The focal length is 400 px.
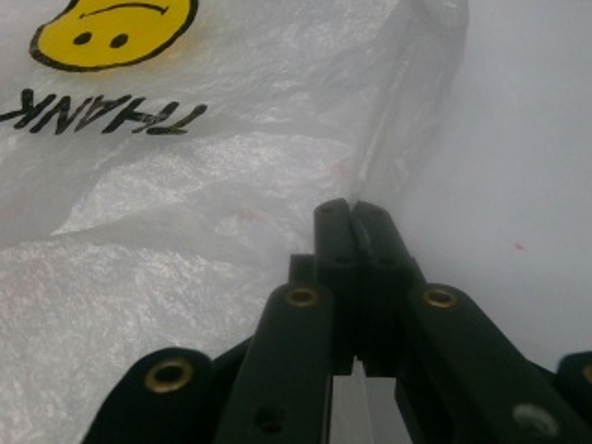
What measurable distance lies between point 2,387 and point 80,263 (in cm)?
4.2

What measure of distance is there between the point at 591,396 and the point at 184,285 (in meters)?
0.100

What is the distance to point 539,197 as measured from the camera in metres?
0.132

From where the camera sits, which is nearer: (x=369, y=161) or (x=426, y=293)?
(x=426, y=293)

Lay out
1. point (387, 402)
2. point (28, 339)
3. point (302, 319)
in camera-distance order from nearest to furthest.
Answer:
point (302, 319) < point (387, 402) < point (28, 339)

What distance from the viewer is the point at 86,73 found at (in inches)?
8.59

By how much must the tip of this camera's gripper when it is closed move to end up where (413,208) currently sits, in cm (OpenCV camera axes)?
(2.7, -1.1, 2.7)

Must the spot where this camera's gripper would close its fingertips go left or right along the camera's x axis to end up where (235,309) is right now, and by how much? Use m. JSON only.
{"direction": "left", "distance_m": 0.031}

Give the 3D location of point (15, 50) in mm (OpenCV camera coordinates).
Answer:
(-167, -102, 247)

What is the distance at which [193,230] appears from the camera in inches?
5.47

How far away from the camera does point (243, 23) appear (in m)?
0.215

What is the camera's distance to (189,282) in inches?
4.79

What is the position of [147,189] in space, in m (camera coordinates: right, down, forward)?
(-0.059, -0.013, 0.162)

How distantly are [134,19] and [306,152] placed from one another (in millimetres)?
157

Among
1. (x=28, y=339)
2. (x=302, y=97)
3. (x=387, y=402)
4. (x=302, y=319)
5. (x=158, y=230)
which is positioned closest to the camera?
(x=302, y=319)

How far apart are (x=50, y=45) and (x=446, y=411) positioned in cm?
28.1

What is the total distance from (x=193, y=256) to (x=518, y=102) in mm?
138

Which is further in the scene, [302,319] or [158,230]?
[158,230]

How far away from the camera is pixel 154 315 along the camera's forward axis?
0.378 feet

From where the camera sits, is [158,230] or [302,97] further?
[302,97]

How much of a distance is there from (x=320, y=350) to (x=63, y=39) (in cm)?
26.3

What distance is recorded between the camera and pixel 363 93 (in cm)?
17.0

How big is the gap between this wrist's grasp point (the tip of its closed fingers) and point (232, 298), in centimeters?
3.6

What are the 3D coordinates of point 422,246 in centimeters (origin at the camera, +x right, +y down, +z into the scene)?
(4.2, 0.8, 13.2)

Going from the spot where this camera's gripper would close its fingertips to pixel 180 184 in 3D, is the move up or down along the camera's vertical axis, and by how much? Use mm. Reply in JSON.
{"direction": "up", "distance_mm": 21}

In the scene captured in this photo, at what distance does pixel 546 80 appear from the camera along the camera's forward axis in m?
0.161

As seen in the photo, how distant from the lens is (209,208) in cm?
14.7
